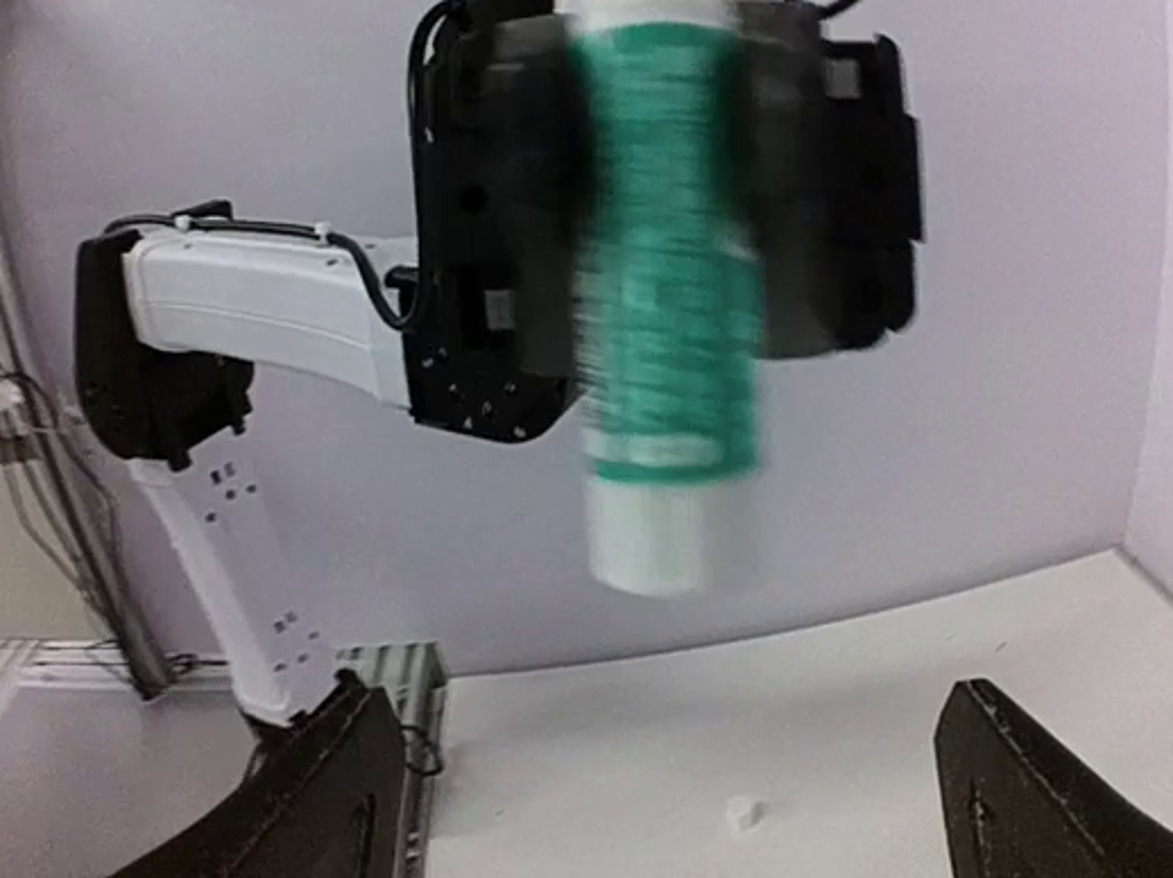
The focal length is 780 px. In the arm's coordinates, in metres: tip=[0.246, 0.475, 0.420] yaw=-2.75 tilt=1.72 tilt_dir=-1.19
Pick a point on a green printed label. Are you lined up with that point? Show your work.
Green printed label: at (669, 265)
Spot straight below the gripper: (669, 733)
Error right in the picture ~ 0.005 m
Error up in the picture ~ 0.002 m
Picture right, in the arm's axes = (cos(yaw), sin(yaw)) = (cos(-2.75), sin(-2.75)) = (-0.924, -0.382)
Picture up, in the arm's axes = (-sin(yaw), cos(yaw)) = (0.382, -0.924)
Move = error right * picture right + error up * picture up = 0.005 * (-0.924, -0.382) + 0.002 * (0.382, -0.924) = (-0.004, -0.004) m
New position = tip + move = (0.246, 0.475) + (-0.004, -0.004) = (0.242, 0.471) m
Length of the move = sqrt((-0.004)**2 + (-0.004)**2) = 0.006 m
Lined up (within 0.02 m)? 0.006 < 0.02, so yes
